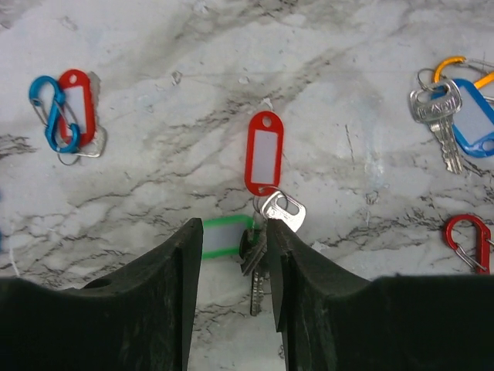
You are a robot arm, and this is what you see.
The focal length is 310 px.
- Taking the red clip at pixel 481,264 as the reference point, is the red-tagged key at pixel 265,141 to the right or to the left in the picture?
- Left
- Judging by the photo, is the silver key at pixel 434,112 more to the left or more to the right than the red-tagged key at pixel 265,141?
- Right
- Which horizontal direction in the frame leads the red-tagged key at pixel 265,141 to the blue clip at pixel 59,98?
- Left
